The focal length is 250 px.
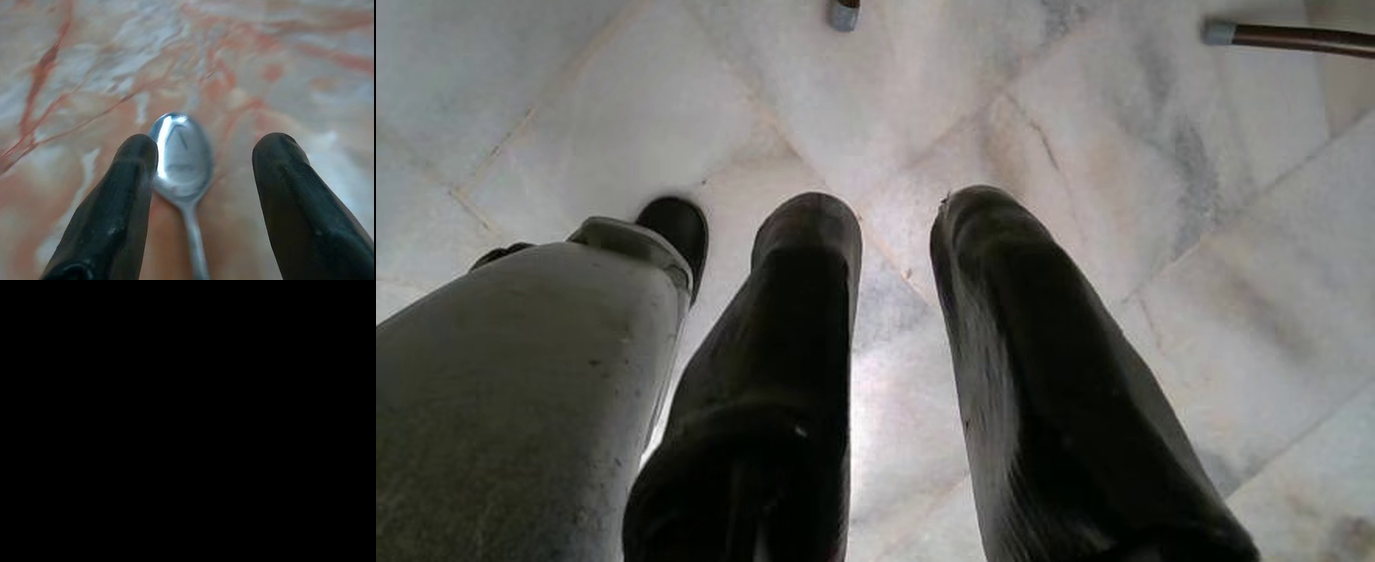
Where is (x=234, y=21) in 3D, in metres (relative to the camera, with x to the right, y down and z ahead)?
(0.057, -0.140, 0.287)

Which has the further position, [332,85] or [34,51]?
[34,51]

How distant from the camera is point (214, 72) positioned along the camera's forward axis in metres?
0.22

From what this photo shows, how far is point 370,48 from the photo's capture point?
233mm

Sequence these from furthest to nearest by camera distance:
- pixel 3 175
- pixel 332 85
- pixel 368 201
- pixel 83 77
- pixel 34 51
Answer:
1. pixel 34 51
2. pixel 83 77
3. pixel 332 85
4. pixel 3 175
5. pixel 368 201

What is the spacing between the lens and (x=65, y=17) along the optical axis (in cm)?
32.9

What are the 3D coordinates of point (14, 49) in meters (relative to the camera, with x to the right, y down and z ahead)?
(-0.197, -0.103, 0.279)

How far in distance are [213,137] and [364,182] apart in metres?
0.09

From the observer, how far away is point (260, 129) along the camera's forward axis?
0.17m

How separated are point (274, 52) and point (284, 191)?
0.20 metres

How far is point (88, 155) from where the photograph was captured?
0.556ft

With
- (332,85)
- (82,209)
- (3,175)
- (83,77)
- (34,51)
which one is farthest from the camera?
(34,51)

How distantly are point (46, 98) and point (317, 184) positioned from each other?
22.2cm

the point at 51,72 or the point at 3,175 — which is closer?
the point at 3,175

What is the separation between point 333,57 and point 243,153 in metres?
0.15

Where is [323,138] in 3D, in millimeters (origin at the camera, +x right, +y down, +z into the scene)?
(93, -1, 165)

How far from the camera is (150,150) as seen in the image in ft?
0.31

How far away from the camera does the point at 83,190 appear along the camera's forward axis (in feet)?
0.50

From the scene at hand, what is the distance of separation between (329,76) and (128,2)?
0.29m

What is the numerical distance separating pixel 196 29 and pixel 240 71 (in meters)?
0.10

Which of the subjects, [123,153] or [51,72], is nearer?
[123,153]

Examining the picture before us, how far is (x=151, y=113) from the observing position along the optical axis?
0.633 feet

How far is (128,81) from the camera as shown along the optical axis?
8.76 inches
